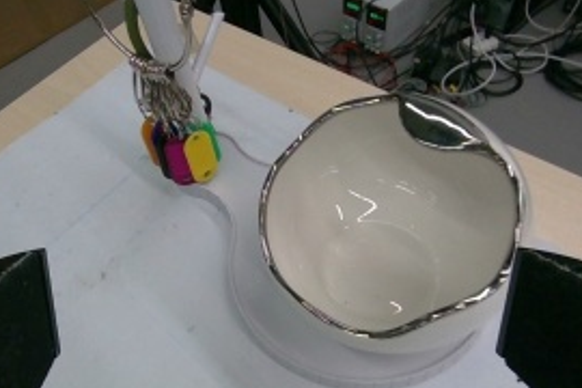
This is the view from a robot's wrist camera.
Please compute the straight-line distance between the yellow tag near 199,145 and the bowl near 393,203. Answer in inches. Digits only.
5.4
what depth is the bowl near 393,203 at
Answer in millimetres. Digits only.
285
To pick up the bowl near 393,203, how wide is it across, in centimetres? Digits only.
12.1
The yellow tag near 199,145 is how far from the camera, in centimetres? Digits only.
33.1
